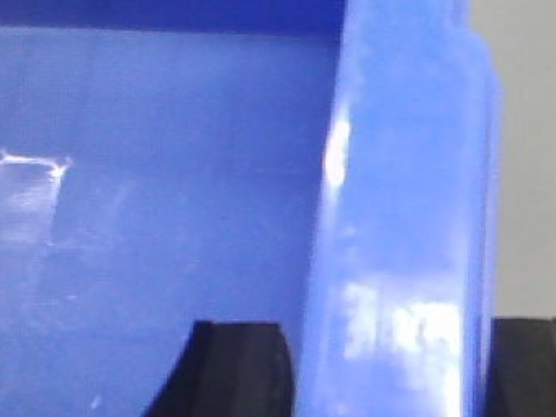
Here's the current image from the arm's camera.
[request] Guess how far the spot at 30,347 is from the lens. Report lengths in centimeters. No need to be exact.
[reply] 27 centimeters
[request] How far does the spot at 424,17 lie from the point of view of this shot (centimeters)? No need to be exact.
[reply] 12 centimeters
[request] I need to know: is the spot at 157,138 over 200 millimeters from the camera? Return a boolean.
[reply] true
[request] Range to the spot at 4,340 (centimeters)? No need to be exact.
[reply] 27 centimeters
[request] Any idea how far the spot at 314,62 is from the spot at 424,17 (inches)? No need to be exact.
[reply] 7 inches
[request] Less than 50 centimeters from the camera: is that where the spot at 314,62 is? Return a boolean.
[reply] true
